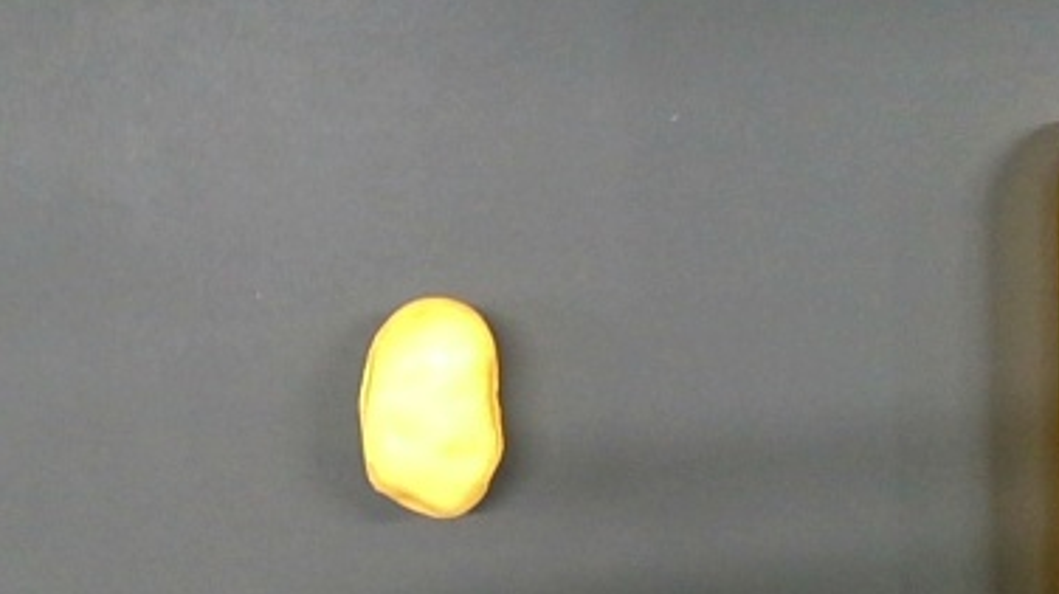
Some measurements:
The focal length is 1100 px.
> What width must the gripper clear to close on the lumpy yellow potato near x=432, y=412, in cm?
5.7
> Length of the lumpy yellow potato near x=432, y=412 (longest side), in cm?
9.2
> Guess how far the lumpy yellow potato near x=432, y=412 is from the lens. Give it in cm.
44.3
